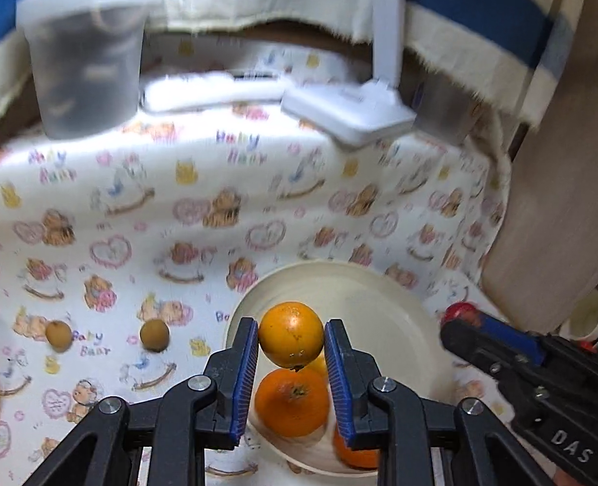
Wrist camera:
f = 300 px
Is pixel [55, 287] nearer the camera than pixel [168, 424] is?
Nope
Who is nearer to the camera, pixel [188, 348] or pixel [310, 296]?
pixel [188, 348]
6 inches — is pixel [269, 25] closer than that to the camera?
Nope
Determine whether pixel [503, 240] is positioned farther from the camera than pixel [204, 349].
Yep
